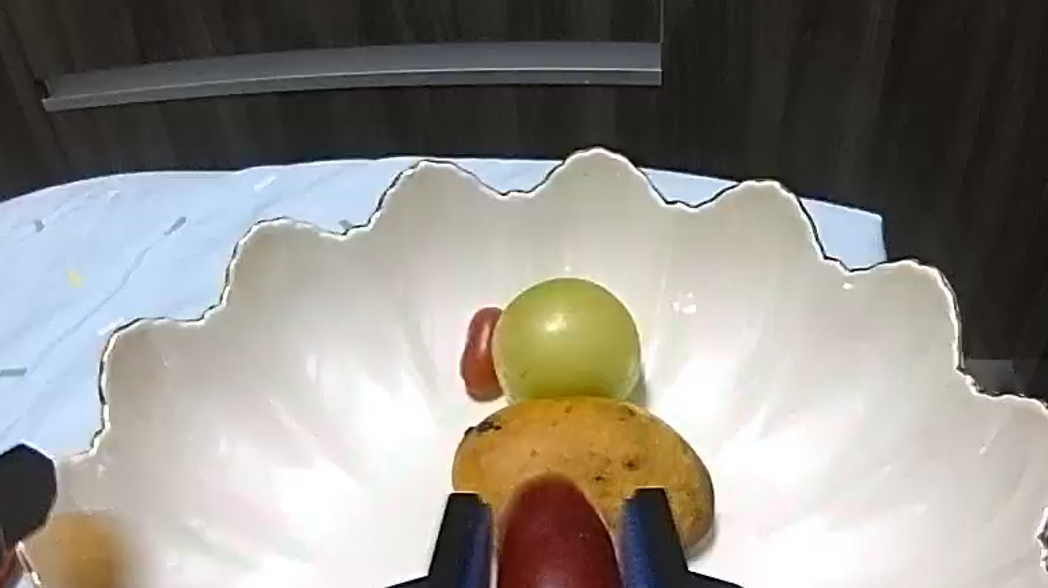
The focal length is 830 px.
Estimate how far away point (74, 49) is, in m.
0.652
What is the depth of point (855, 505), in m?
0.235
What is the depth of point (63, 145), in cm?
73.0
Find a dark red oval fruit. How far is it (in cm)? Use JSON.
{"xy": [562, 584], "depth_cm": 10.8}
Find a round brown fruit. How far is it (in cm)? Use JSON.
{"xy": [78, 560], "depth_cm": 20.2}
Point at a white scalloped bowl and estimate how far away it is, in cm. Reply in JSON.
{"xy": [300, 450], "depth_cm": 27.4}
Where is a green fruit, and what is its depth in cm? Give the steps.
Pixel: (569, 338)
Edges: (491, 338), (640, 341)
Apparent size = sqrt((640 - 491)^2 + (341 - 338)^2) = 149 px
Actual size: about 4.9 cm
Depth = focal length * actual size / apparent size = 830 * 4.9 / 149 = 27.3 cm
